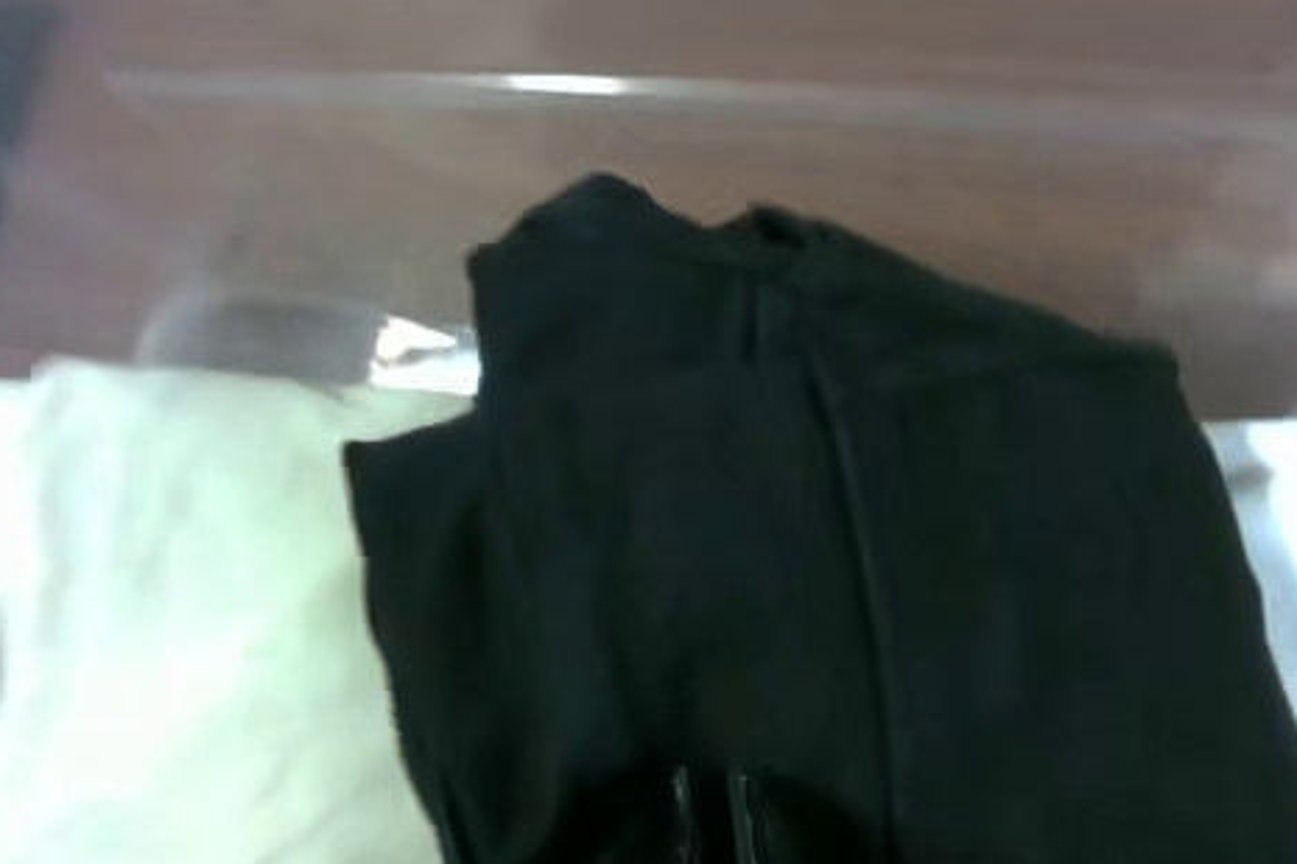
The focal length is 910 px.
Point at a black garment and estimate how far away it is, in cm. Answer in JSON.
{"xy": [817, 608], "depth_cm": 11.2}
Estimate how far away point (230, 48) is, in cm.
26.9
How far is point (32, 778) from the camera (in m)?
0.151
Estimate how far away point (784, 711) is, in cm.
10.7
